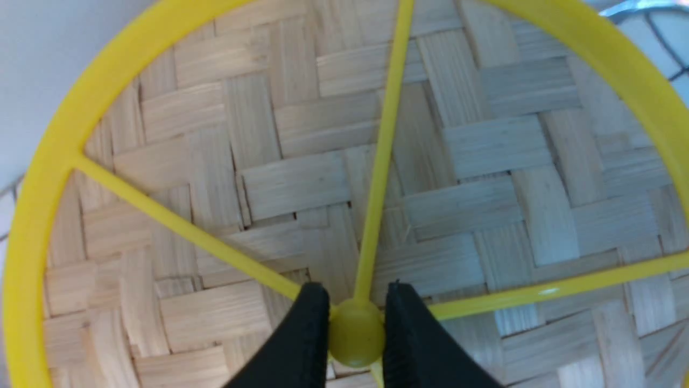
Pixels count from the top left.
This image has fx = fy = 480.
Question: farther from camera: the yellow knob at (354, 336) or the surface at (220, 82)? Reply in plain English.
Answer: Between the surface at (220, 82) and the yellow knob at (354, 336), the one that lies farther from the camera is the surface at (220, 82).

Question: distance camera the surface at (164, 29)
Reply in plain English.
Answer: The estimated depth of the surface at (164, 29) from the camera is 13.2 cm.

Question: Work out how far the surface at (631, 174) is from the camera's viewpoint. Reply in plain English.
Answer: In this image, the depth of the surface at (631, 174) is roughly 12.6 cm.

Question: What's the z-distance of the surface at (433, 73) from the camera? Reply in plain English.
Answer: From the viewpoint of this photo, the surface at (433, 73) is 12.8 cm away.

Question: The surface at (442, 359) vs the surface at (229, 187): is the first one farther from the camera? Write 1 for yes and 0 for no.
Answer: 0

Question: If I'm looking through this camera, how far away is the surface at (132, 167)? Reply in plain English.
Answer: The estimated depth of the surface at (132, 167) from the camera is 13.0 cm.

